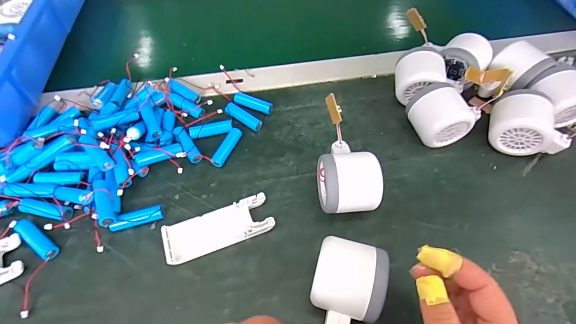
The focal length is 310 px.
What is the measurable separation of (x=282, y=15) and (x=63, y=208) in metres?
0.759

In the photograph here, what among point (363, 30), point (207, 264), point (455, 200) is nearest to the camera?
point (207, 264)

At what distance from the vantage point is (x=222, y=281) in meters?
0.292

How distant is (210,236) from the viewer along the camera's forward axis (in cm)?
31.0

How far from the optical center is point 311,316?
275 millimetres

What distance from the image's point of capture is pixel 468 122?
34.0 cm

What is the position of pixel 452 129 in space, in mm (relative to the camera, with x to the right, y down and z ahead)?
(180, -36, 343)

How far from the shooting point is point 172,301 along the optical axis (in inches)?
11.03

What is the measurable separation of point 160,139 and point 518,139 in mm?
402

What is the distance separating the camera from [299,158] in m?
0.366

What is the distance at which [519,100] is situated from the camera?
1.121 ft

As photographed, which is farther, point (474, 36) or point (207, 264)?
point (474, 36)

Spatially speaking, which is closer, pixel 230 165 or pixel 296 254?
pixel 296 254

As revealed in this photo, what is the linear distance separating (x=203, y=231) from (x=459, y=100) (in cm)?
31.0

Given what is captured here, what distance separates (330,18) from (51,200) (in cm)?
81.7

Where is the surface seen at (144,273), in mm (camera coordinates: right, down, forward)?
(-134, 104, 292)

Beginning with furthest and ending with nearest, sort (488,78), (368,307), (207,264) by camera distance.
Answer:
(488,78) → (207,264) → (368,307)

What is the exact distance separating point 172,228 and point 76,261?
0.092 m

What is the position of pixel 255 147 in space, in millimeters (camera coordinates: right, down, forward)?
(-39, -18, 375)

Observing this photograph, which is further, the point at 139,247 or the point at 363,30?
the point at 363,30

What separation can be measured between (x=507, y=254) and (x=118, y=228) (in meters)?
0.383

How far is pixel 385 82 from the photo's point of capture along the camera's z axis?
431 millimetres

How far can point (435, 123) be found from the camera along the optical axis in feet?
1.116
